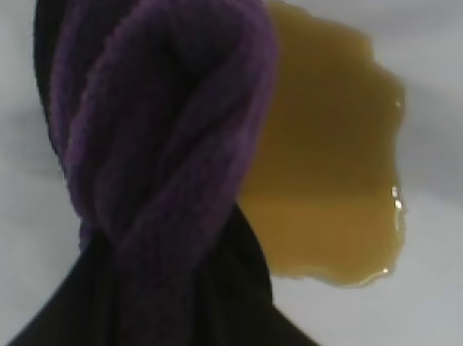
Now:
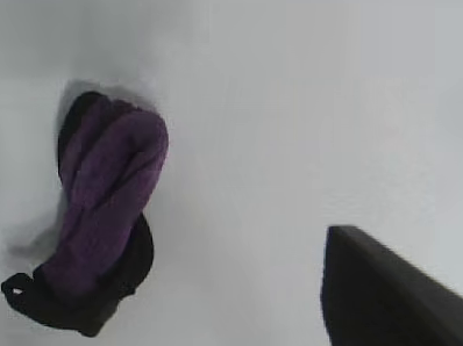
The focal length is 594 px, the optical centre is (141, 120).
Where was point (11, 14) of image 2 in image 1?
out of view
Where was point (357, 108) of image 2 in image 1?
out of view
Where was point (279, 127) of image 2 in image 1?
out of view
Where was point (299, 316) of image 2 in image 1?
out of view
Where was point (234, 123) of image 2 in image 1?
out of view
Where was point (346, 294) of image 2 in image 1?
on the gripper
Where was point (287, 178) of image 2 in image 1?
out of view
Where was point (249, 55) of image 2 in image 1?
out of view
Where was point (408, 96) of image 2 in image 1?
out of view
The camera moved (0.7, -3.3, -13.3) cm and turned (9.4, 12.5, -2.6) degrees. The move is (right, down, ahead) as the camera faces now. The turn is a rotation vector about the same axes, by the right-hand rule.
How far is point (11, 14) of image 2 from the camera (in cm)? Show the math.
Same point in image 1: out of view, so can't triangulate
Depth ≈ 28.7 cm
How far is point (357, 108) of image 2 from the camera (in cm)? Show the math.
Same point in image 1: out of view, so can't triangulate
Depth ≈ 26.9 cm
